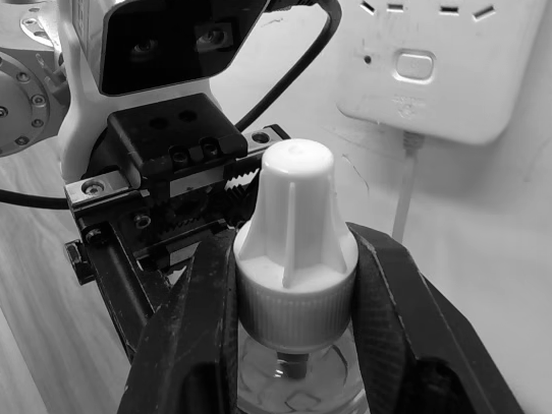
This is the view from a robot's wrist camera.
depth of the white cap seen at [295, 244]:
7 cm
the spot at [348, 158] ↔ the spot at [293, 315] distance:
25 cm
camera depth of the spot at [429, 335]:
6 cm
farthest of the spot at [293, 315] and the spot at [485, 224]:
the spot at [485, 224]
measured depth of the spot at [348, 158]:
31 cm
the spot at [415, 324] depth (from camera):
6 cm
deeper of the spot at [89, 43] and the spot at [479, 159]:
the spot at [479, 159]
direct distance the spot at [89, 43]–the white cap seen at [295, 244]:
7 cm
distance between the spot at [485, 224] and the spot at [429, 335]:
21 cm
